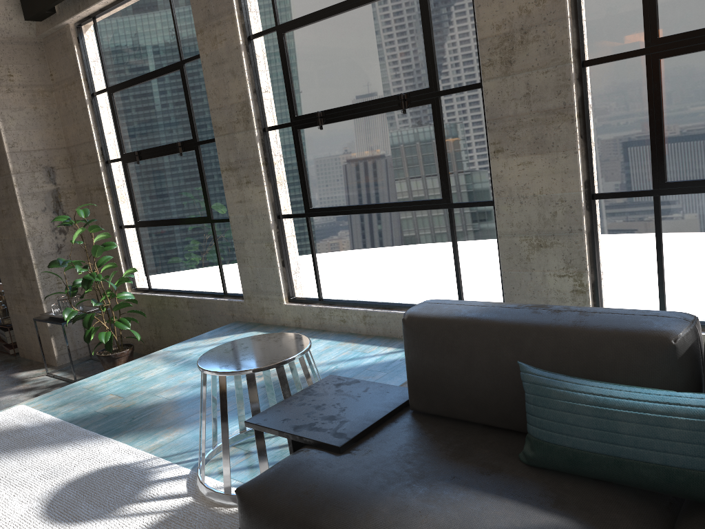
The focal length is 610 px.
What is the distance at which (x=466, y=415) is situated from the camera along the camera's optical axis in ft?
5.76

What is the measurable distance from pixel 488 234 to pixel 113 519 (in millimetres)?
2276

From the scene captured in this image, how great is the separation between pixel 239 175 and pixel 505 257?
7.09ft

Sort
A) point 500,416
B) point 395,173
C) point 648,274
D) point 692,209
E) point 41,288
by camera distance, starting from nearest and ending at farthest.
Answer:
point 500,416 < point 692,209 < point 648,274 < point 395,173 < point 41,288

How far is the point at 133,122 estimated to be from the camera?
536cm

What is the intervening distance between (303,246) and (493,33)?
1.96 m

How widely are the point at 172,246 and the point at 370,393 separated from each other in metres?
3.81

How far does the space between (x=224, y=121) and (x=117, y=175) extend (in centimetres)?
180

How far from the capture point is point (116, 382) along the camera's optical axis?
3.81 m

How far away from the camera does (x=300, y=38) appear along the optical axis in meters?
3.93

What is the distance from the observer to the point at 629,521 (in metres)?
1.26

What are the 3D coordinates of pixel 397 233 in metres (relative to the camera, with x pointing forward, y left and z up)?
(3.79, -0.28, 0.19)

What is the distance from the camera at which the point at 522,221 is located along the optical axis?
3162mm

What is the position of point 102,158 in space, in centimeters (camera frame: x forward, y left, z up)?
(578, 236, 100)

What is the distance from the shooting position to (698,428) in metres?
1.22

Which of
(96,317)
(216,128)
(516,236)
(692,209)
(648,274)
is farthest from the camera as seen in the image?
(96,317)

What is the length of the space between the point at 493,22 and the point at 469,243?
1.17 metres

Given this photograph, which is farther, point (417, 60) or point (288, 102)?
point (288, 102)

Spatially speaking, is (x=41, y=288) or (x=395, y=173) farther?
(x=41, y=288)

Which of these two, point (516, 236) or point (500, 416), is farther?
point (516, 236)

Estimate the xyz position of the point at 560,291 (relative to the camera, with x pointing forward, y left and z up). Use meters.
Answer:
(3.11, -1.06, -0.14)

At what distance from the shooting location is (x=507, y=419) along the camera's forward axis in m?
1.67

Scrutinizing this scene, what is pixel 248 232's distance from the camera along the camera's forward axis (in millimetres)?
4591
